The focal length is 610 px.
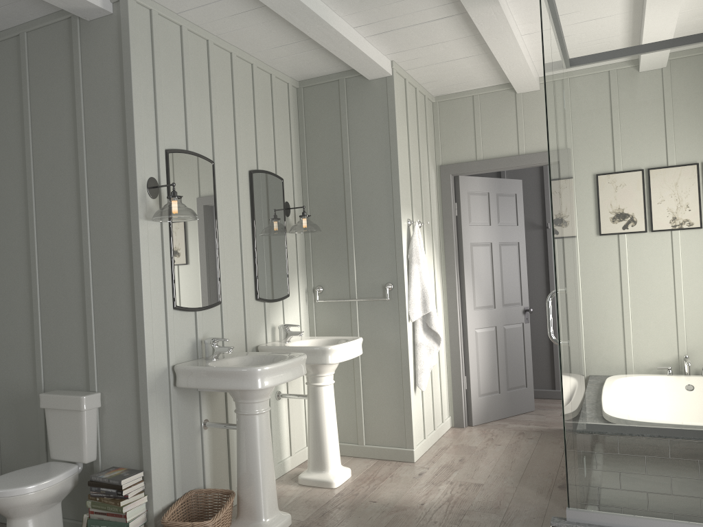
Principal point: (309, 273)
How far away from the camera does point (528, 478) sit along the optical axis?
376 cm

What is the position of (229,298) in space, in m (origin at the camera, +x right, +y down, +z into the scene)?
(-0.48, 0.15, 3.63)

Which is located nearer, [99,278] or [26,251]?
[99,278]

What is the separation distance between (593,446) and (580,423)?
0.08 metres

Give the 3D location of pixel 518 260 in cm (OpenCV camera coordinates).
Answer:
(189, -11, 546)

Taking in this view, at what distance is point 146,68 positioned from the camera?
308 cm

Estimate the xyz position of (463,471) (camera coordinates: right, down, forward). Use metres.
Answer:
(1.00, 1.29, 3.94)

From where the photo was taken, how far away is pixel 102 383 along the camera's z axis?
311cm

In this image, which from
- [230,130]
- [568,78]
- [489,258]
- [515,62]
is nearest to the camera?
[568,78]

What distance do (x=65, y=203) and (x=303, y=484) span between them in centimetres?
220

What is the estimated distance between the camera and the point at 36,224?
3.32 meters

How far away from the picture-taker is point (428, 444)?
14.7 ft

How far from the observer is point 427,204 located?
482cm

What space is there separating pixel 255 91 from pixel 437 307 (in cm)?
221

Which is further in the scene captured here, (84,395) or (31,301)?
(31,301)

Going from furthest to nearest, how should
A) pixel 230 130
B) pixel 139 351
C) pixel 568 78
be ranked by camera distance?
1. pixel 230 130
2. pixel 139 351
3. pixel 568 78

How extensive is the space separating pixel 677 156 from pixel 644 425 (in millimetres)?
847

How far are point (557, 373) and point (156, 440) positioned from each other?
14.2 ft

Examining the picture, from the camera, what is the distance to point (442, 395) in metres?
4.88

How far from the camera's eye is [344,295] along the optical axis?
14.5ft

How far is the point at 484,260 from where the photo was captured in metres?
5.21

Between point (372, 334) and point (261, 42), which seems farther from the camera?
point (372, 334)

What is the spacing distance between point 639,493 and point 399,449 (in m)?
2.39
